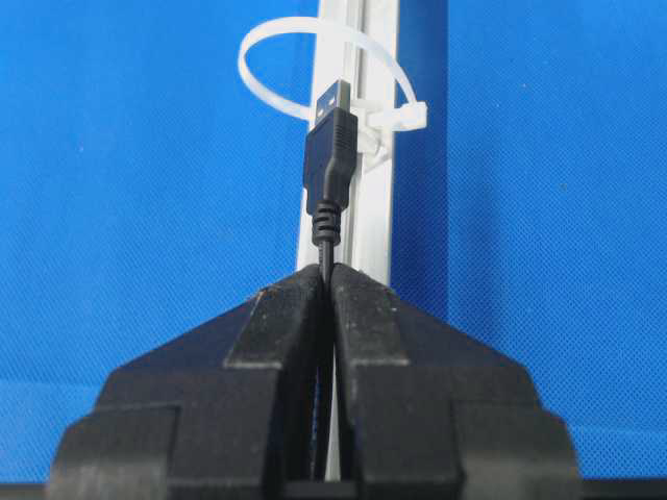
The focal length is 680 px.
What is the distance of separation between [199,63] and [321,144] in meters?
0.138

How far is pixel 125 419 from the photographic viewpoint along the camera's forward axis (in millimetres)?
81

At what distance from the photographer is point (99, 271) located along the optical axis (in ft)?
0.777

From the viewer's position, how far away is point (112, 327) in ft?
0.750

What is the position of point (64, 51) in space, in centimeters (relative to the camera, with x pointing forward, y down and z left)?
(27.5, -8.5, 10.8)

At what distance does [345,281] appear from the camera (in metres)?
0.128

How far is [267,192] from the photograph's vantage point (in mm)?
247

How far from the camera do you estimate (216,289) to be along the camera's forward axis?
23.3 centimetres

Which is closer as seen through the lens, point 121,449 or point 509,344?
point 121,449

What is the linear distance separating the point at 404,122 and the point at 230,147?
0.242ft

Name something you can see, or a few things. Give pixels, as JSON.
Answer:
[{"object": "wire", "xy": [330, 172]}]

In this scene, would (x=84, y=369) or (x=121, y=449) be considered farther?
(x=84, y=369)

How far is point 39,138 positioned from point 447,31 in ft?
0.542

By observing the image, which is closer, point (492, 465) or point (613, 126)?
point (492, 465)

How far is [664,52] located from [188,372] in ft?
0.808

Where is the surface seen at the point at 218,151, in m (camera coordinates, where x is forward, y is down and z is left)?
(0.254, -0.041, 0.042)

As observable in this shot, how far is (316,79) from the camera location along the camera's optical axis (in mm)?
247

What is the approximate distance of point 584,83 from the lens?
0.852 feet
